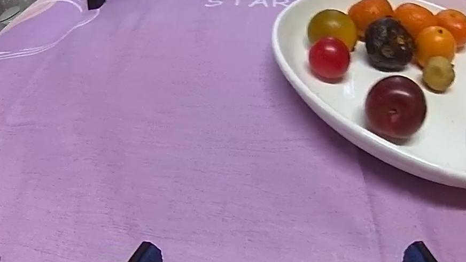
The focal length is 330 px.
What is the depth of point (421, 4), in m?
0.31
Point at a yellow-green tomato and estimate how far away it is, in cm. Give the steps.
Location: (332, 27)
Edge pixels: (308, 24), (357, 33)
Apparent span = √((357 − 308)² + (33 − 24)²) = 50 px
Real span ≈ 3.8 cm
Distance from the camera = focal length × real span / apparent span = 330 × 3.8 / 50 = 25.1 cm
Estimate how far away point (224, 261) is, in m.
0.15
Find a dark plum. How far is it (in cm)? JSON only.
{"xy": [395, 105], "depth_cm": 17.7}
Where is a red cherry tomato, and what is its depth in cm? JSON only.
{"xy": [329, 60], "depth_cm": 21.9}
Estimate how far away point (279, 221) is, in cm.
16.5
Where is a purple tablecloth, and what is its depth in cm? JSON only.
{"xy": [126, 128], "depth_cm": 19.6}
